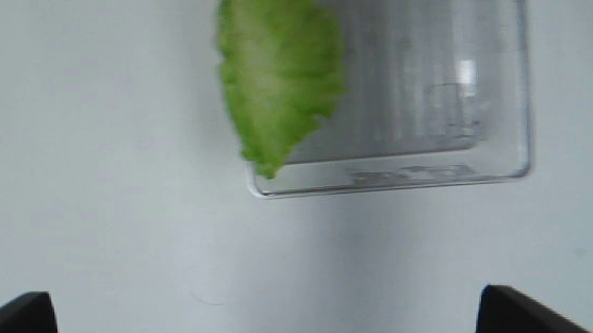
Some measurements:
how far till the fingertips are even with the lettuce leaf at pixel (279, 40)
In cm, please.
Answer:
17.7 cm.
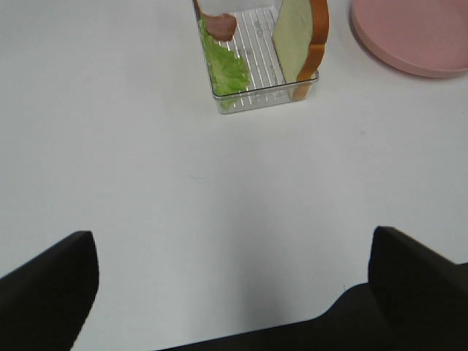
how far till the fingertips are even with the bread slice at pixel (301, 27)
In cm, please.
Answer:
33.2 cm.
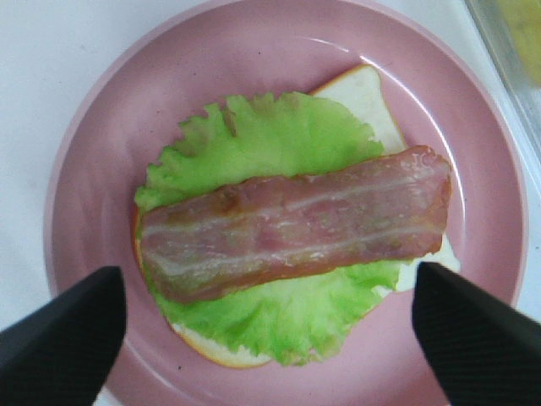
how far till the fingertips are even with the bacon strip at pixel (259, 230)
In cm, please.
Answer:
4.1 cm.
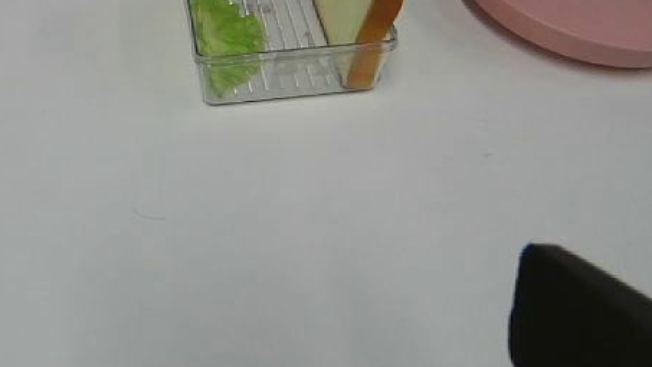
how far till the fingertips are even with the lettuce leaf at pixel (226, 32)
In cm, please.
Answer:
40.2 cm.
